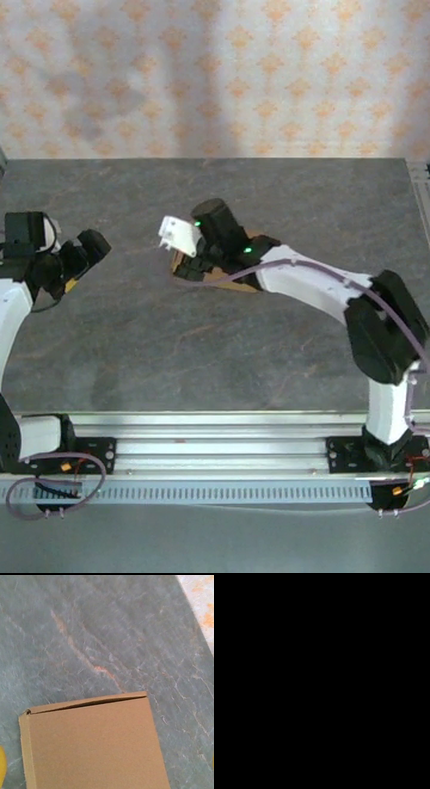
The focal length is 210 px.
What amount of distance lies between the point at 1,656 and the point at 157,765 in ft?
0.664

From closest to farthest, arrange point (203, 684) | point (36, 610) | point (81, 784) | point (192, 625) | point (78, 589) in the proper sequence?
point (81, 784) < point (36, 610) < point (78, 589) < point (203, 684) < point (192, 625)

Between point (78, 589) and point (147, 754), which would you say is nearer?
point (147, 754)

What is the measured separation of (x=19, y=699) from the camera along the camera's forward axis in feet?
0.721

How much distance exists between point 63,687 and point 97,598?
154mm

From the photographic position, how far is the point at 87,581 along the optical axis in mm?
312

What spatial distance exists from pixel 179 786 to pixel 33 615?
30.3 cm

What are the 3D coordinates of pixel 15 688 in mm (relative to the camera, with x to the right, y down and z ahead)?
(-98, 7, 221)

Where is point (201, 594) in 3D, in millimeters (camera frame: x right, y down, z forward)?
(194, -180, 417)

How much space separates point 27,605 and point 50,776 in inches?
7.76

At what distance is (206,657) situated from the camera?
1.361ft

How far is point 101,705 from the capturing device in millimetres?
207

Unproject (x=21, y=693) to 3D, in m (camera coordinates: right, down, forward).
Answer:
(-0.091, 0.012, 0.222)

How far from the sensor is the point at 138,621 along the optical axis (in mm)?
344

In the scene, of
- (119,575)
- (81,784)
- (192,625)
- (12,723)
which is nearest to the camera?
(81,784)

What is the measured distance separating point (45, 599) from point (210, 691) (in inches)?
12.97

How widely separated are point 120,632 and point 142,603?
8.5 cm

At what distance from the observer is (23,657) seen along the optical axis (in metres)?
0.234

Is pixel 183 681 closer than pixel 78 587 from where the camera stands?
No

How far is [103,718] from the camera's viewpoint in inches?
8.04

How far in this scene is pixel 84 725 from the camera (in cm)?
19.3

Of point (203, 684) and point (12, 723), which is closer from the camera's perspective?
point (12, 723)

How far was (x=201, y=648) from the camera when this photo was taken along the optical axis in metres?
0.415
